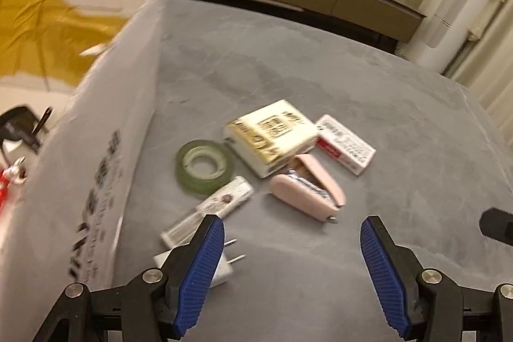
Of the box at (275, 132) and the green tape roll at (195, 182), the one nearer the lens is the green tape roll.
To fit around the green tape roll at (195, 182), the fingers should spread 48 millimetres.
